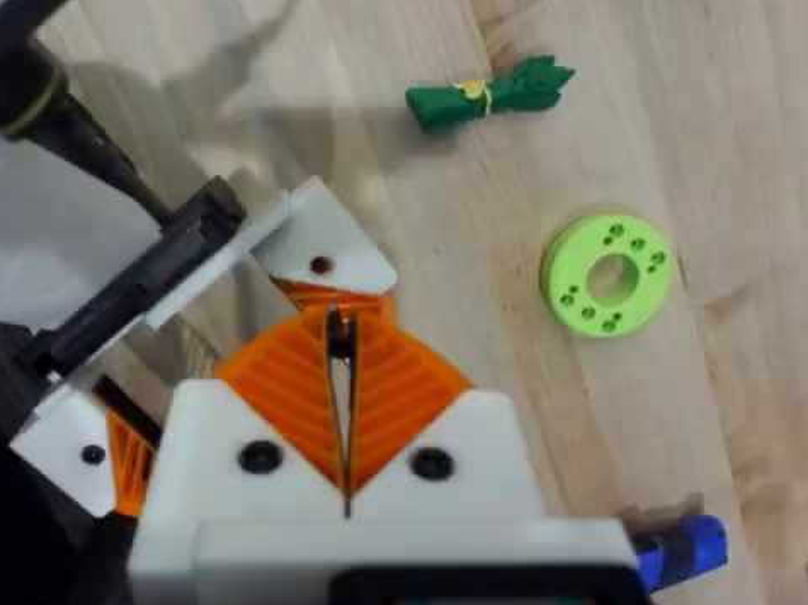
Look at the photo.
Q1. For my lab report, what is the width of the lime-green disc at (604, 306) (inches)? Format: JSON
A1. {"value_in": 3.4}

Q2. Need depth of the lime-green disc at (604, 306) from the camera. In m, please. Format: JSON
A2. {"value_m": 0.436}

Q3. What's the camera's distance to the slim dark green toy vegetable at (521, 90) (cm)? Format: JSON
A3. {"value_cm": 39.1}

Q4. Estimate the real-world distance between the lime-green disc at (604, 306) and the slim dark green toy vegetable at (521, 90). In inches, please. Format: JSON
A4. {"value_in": 6.4}

